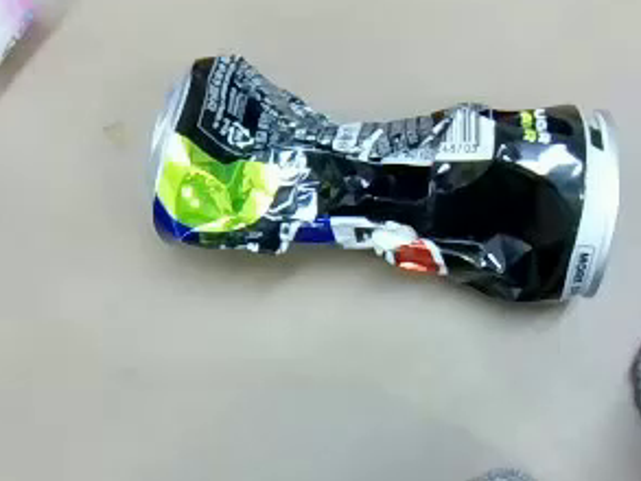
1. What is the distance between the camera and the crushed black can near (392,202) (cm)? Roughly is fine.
22 centimeters from the camera.
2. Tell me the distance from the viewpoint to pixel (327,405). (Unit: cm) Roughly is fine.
Depth: 25 centimeters.
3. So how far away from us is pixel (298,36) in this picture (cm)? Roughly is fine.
Looks like 28 centimeters.
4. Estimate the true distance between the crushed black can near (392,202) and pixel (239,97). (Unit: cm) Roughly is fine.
About 6 centimeters apart.
